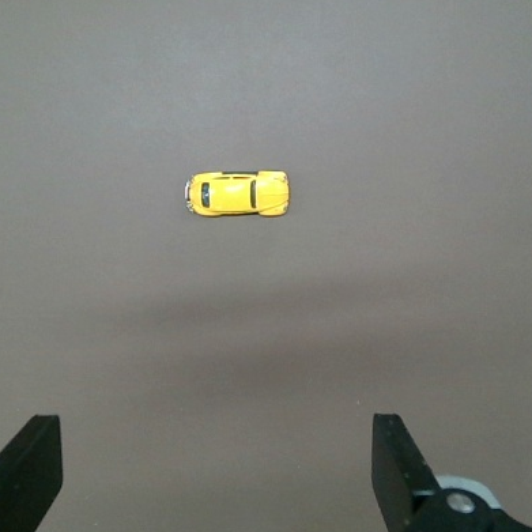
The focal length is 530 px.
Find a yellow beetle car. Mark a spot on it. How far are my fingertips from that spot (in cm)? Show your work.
Where the fingertips would meet: at (218, 425), depth ≈ 16.4 cm
Yellow beetle car: at (225, 192), depth ≈ 54.4 cm
Forward = object depth − fingertip depth = 54.4 − 16.4 = 38.0 cm
Right of the fingertips ≈ -1.7 cm
Down from the fingertips ≈ -9.7 cm
Distance = √(forward² + right² + down²) = √(38.0² + (-1.7)² + (-9.7)²) = 39.3 cm
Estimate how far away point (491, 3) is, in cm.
54.9
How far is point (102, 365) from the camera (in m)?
0.595
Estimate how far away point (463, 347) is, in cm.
59.3
